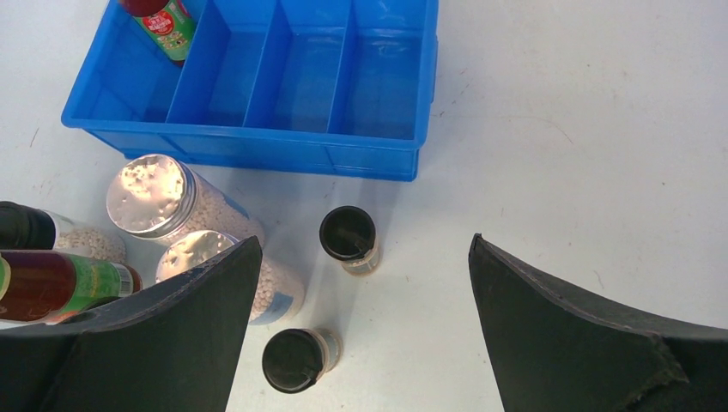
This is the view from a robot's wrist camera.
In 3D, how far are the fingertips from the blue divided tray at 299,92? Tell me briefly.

Close to 329 mm.

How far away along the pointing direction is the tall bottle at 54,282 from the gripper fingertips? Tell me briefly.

The tall bottle at 54,282: 43 mm.

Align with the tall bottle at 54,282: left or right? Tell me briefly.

Pretty sure it's left.

